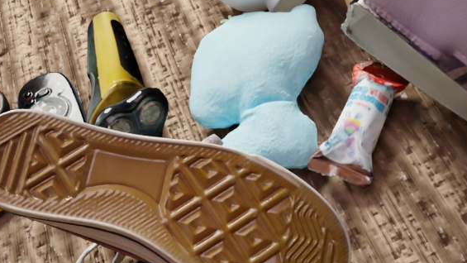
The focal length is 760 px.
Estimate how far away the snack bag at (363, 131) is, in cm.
54.0
